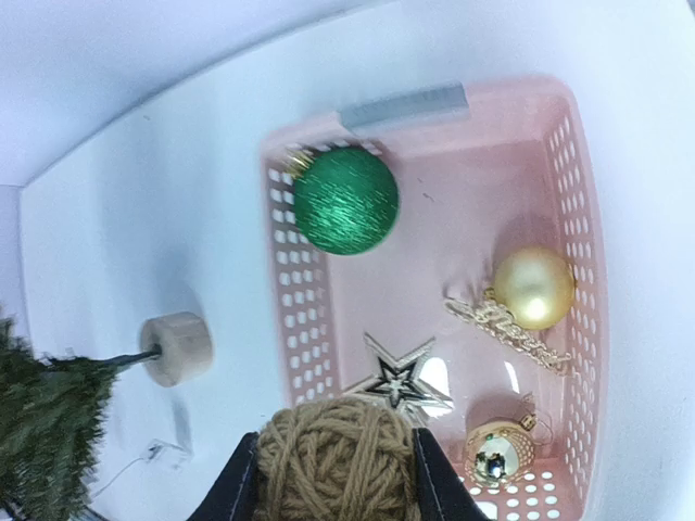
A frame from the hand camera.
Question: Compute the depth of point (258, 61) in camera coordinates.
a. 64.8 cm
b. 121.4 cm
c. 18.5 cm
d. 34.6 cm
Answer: d

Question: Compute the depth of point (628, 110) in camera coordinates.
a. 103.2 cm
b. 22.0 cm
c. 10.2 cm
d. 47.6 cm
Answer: b

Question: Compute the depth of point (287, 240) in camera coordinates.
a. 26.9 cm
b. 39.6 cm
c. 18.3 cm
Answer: a

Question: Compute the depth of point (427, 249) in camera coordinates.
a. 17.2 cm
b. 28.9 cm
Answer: b

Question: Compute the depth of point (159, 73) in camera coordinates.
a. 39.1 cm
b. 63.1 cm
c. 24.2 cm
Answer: a

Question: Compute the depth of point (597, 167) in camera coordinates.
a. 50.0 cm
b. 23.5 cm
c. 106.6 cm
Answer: b

